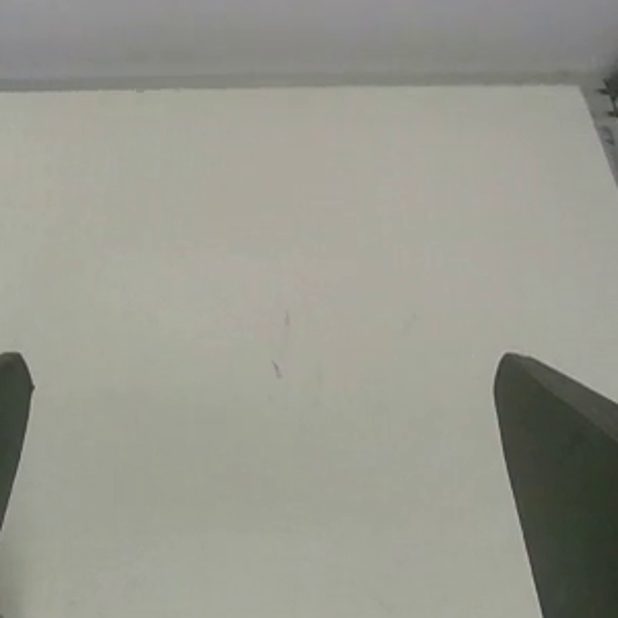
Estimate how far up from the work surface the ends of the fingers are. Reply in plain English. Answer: The drop is 37.3 cm.
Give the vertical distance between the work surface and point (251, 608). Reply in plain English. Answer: Its height is 0.0 cm.
